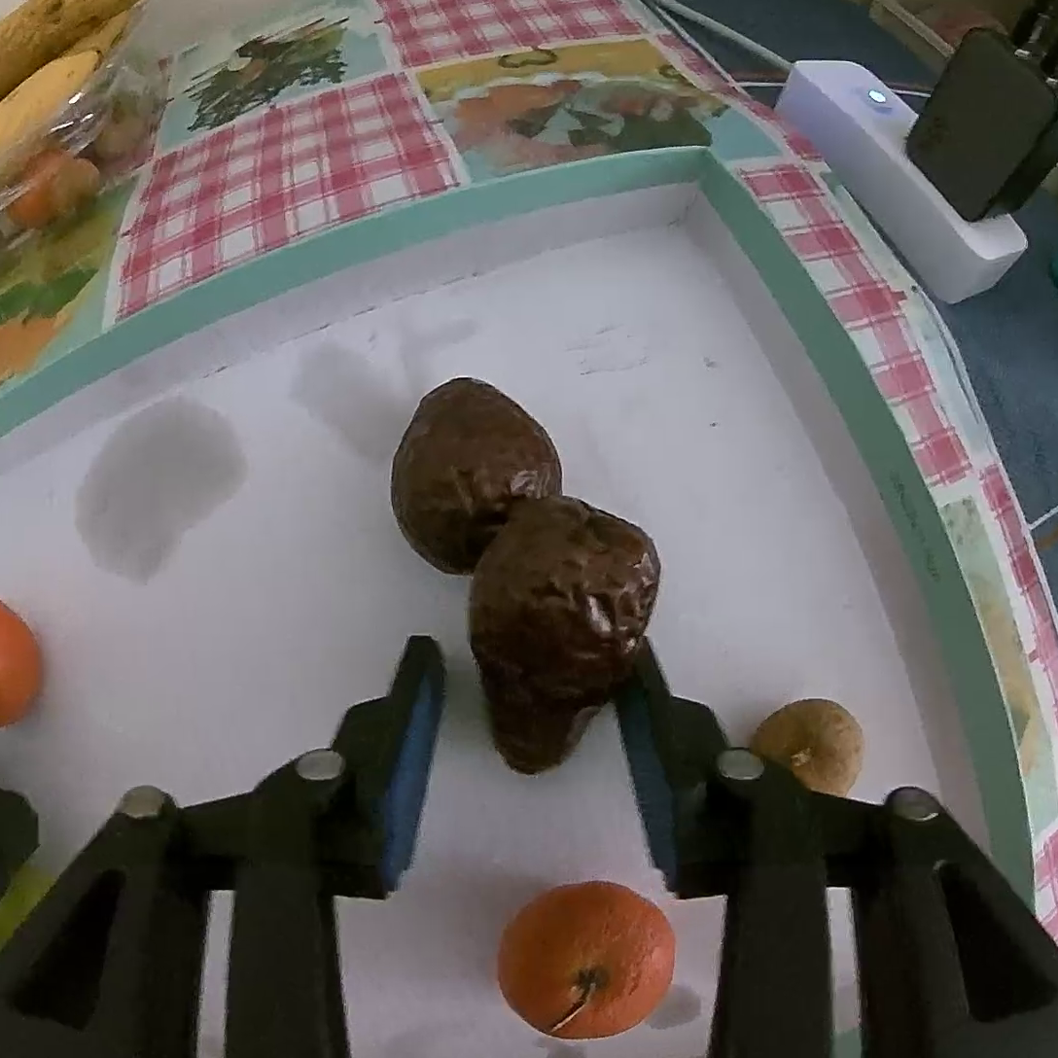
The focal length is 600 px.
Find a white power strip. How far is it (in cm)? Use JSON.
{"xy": [842, 107], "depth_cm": 16.8}
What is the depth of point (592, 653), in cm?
8.8
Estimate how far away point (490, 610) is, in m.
0.093
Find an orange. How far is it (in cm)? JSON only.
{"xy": [587, 954], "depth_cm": 8.6}
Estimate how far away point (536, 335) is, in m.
0.153
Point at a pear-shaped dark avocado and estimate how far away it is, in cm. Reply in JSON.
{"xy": [475, 453], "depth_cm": 11.2}
